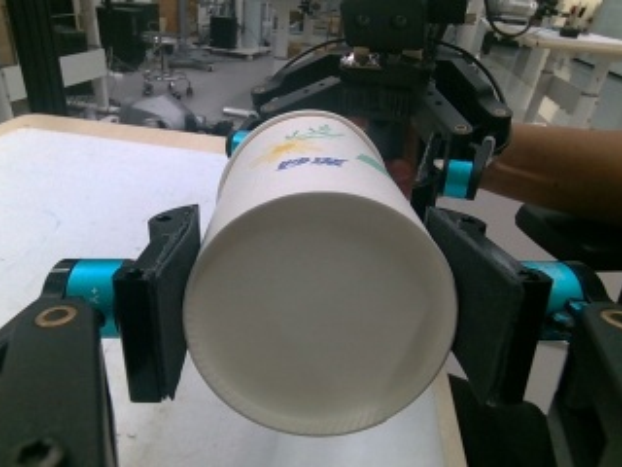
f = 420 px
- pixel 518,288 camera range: 0.074m
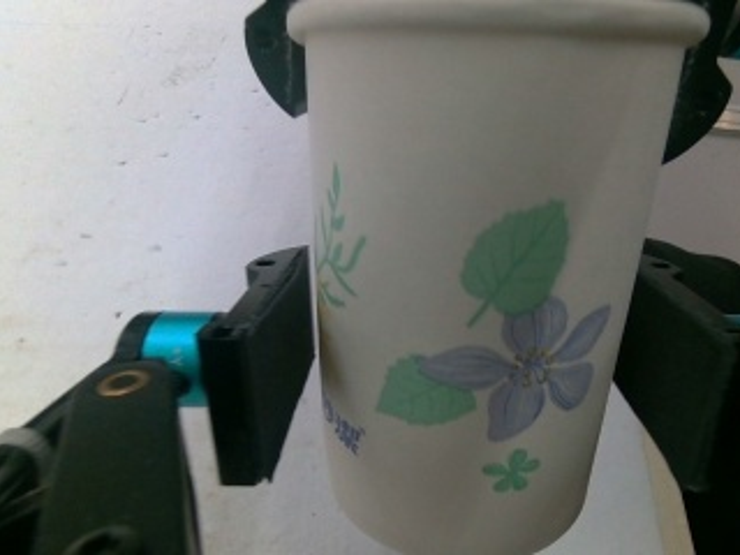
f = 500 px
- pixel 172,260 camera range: 0.217m
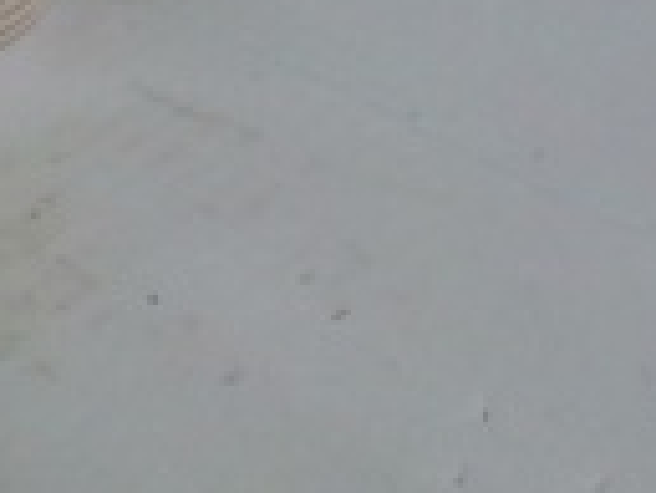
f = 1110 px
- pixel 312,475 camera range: 0.226m
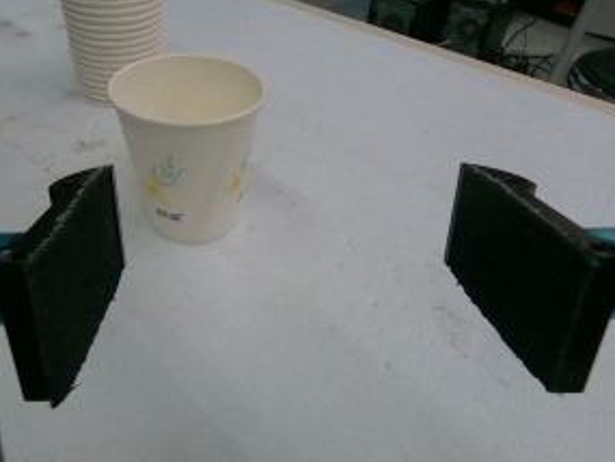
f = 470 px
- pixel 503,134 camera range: 0.371m
